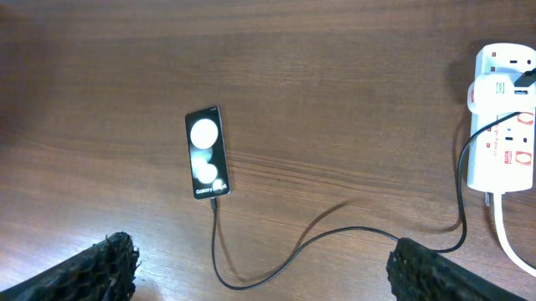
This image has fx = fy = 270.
Input: Does the end effector need a leftward or rightward shift to align with the short white power strip @ (501, 154)? Answer in a sentence.
Output: Relative to my fingers, the short white power strip @ (501, 154) is on my right.
Input: How far does the camera sit from the short white power strip @ (501, 154)? Answer in a sentence.
Output: The camera's distance to the short white power strip @ (501, 154) comes out to 35.4 centimetres.
Input: Must the end effector translate rightward to align with the small black rectangular phone @ (211, 183)? (Y/N)
Output: N
Input: How far does the TCP still need to travel forward to reach the level of the small black rectangular phone @ (211, 183)? Answer in a sentence.
Output: Ignoring sideways offset, the small black rectangular phone @ (211, 183) is ahead of the fingertips along the gripper's axis by 34.1 centimetres.
